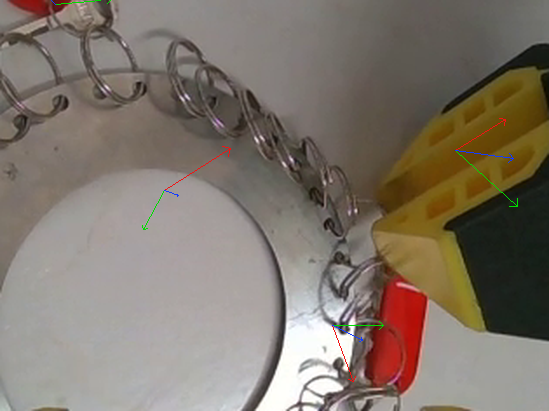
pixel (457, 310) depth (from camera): 0.191 m
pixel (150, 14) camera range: 0.192 m
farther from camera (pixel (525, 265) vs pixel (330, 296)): Pixel (330, 296)
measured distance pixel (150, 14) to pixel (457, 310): 0.119 m
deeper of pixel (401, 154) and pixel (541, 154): Pixel (401, 154)
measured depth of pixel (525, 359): 0.275 m
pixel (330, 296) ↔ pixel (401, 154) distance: 0.057 m
